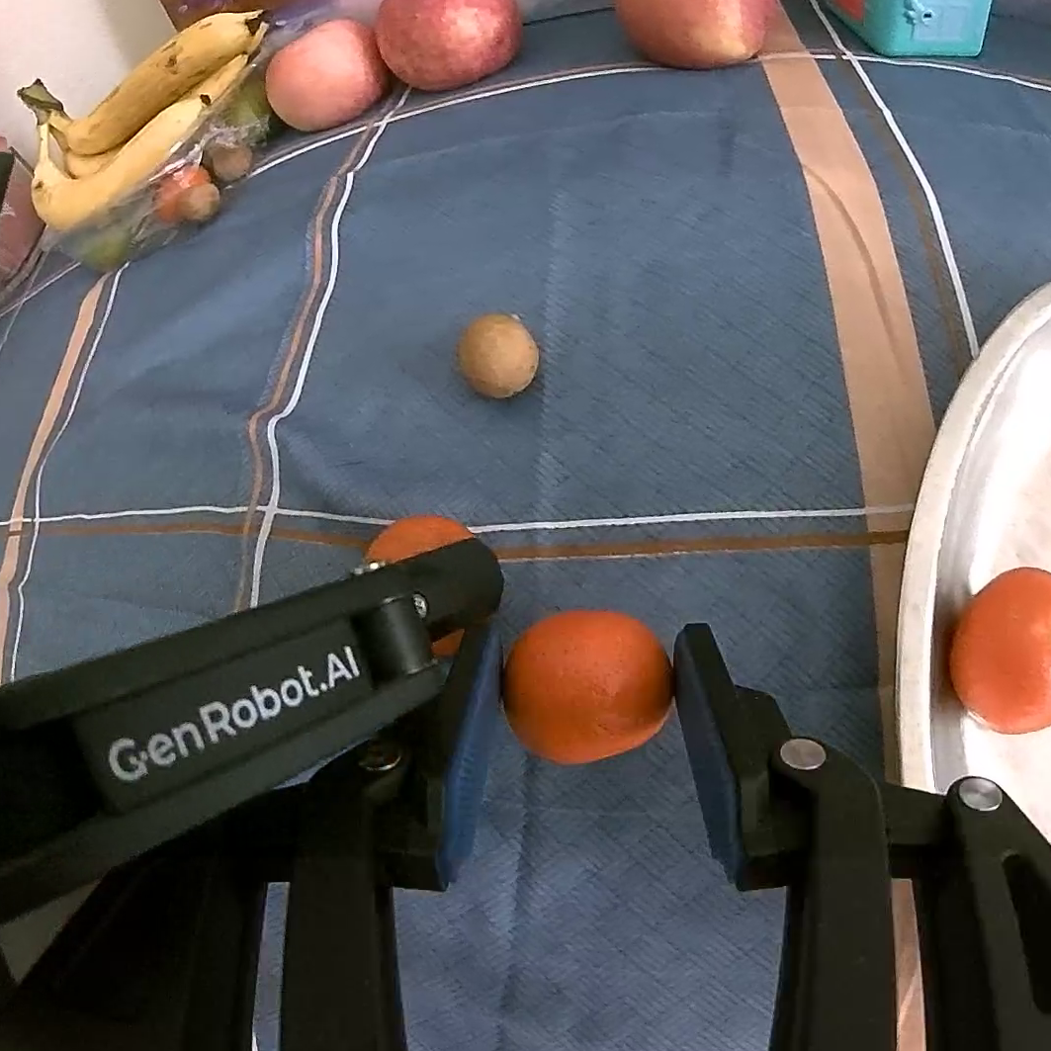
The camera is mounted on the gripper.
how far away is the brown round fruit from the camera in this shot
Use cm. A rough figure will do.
18 cm.

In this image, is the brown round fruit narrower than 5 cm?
Yes.

